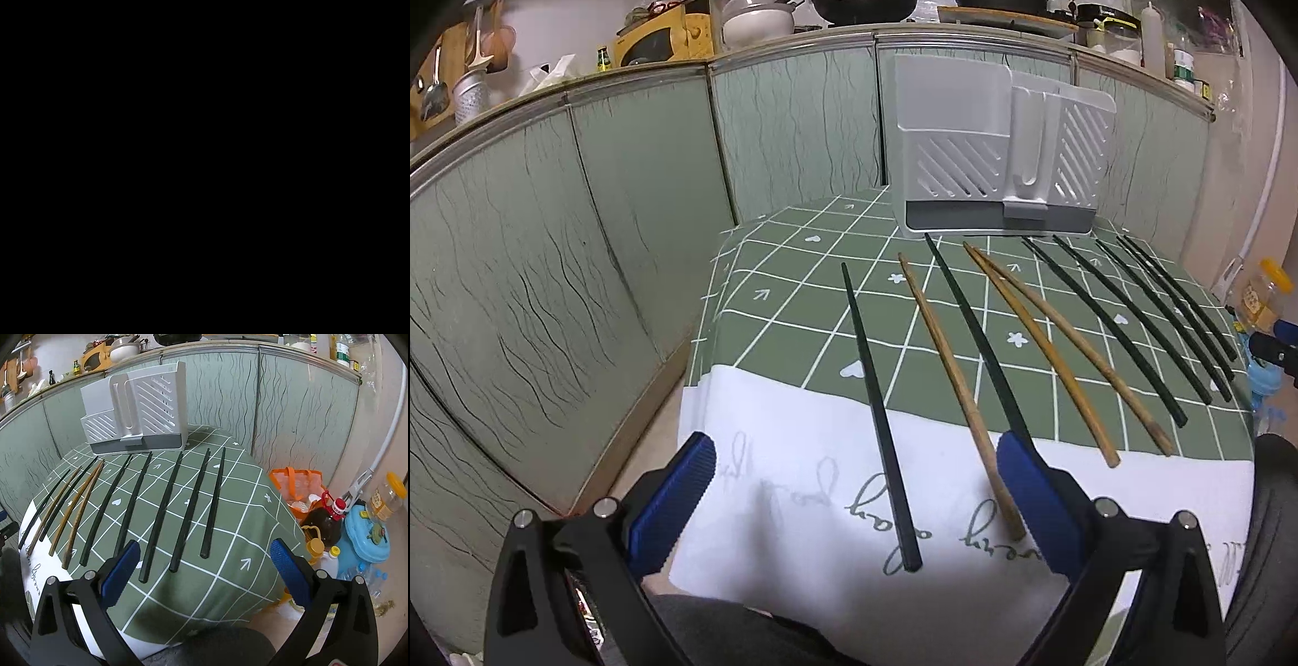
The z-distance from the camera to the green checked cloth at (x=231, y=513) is 19 cm.
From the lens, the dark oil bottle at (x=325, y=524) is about 40 cm away.
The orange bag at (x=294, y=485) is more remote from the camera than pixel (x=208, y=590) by 39 cm.
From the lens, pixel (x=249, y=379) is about 49 cm away.
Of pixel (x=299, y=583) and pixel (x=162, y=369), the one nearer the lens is pixel (x=299, y=583).
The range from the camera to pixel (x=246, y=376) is 48 cm.
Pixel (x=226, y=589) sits 14 cm from the camera.
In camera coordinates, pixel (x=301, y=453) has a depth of 60 cm.
